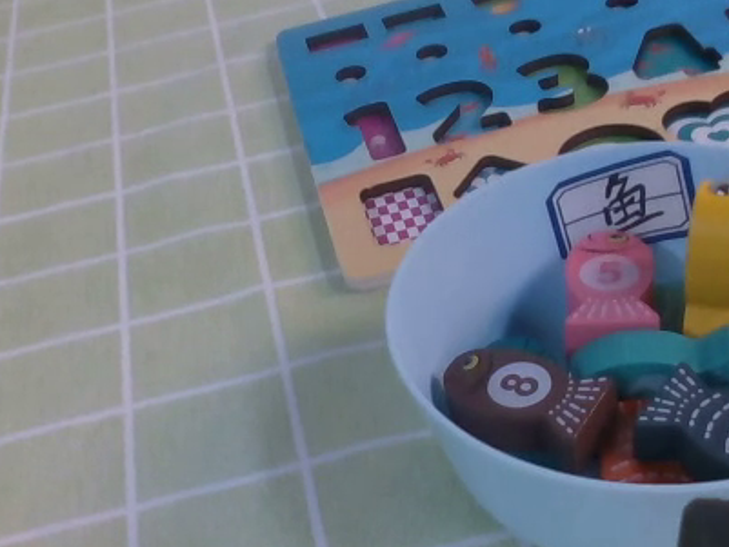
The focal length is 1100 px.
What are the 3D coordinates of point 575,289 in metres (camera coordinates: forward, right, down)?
(0.291, 0.055, 0.004)

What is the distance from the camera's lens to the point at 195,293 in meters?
0.367

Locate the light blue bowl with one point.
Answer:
(493, 442)

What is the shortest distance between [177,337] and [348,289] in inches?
2.23

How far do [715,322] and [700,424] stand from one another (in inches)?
1.46

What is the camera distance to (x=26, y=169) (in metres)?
0.451

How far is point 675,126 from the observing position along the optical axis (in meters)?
0.385

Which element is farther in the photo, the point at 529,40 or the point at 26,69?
the point at 26,69

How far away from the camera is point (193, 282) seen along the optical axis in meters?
0.372

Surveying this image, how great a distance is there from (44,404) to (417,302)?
0.422ft

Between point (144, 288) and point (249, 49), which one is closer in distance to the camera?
point (144, 288)

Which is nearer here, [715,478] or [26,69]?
[715,478]

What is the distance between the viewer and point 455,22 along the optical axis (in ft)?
1.541

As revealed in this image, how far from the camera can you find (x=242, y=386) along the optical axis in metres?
0.328

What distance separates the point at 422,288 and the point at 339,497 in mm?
59

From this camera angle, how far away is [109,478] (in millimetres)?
308

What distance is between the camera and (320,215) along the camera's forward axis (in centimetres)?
38.9

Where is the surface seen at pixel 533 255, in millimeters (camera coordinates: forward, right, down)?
(308, 47, -5)
